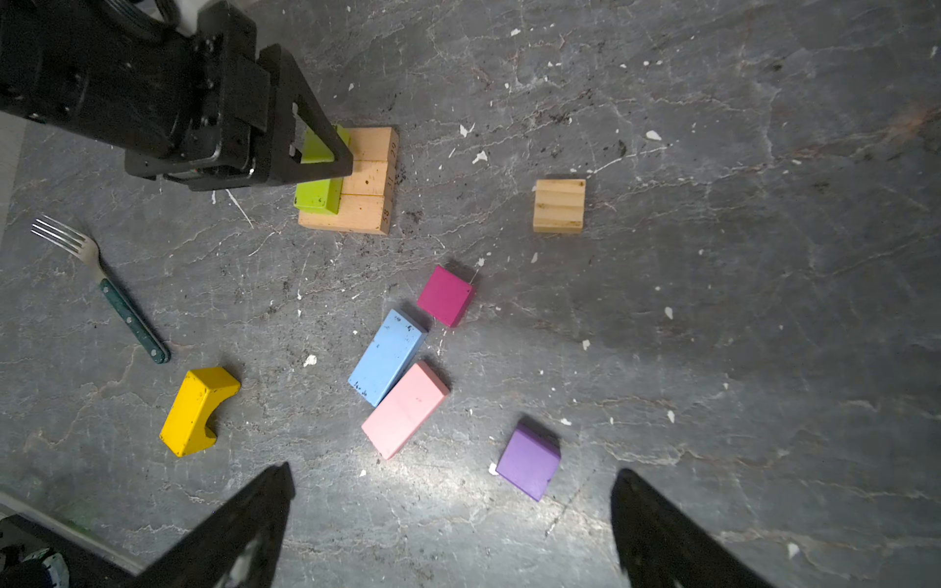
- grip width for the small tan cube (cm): 3
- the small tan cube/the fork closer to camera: small tan cube
